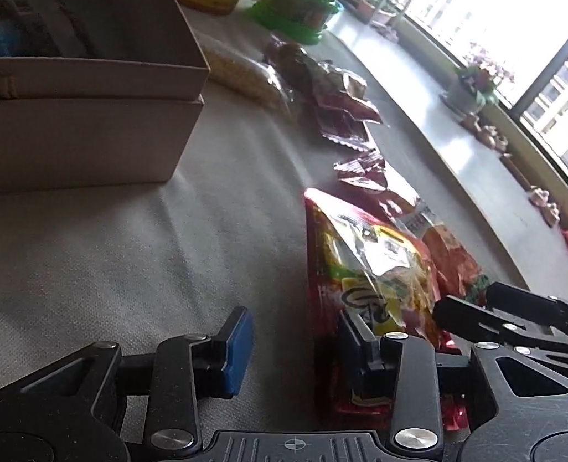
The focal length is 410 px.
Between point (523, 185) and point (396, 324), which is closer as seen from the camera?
point (396, 324)

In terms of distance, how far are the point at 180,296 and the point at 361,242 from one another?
0.265ft

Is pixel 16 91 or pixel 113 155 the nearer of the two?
pixel 16 91

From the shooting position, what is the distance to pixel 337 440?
62 mm

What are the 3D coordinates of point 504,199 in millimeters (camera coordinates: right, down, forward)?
(1164, -158, 1965)

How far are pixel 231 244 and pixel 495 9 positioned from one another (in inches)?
122.47

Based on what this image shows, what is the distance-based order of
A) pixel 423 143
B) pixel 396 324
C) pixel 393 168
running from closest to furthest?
pixel 396 324 < pixel 393 168 < pixel 423 143

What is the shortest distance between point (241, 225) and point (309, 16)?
0.979 ft

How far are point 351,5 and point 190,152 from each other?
135.84 inches

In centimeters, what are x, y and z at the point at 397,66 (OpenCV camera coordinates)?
(75.8, -109.6, 253.2)

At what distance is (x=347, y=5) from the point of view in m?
3.085

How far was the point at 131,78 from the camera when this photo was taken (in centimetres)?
14.7

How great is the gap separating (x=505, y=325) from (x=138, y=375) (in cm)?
17.2

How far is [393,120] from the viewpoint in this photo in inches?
15.46

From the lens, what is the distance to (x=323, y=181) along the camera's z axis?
268mm

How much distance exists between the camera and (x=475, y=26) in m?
2.542

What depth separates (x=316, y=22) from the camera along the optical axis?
410 mm

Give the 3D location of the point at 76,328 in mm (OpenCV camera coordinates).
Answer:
(-77, 37, 137)

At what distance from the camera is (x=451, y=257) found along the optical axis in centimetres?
26.3

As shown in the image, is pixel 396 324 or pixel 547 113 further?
pixel 547 113

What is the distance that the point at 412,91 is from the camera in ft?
7.631

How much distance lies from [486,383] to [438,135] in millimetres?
2183

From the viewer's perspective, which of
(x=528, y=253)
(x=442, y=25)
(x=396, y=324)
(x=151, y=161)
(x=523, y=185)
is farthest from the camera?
(x=442, y=25)
